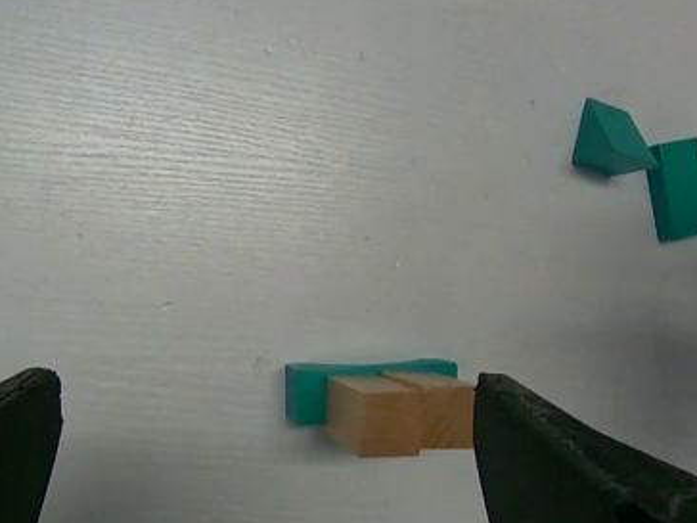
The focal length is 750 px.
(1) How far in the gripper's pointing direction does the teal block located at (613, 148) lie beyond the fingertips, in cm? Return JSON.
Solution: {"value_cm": 19.8}
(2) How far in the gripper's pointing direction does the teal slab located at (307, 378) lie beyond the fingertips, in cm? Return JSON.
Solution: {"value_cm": 10.0}
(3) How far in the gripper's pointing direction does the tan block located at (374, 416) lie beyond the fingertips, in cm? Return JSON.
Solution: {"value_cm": 6.3}
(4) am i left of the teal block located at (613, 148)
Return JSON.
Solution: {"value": true}
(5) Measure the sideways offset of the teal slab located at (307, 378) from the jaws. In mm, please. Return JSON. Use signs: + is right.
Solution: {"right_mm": 12}
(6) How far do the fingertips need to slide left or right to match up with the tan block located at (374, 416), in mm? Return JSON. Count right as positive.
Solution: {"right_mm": 36}
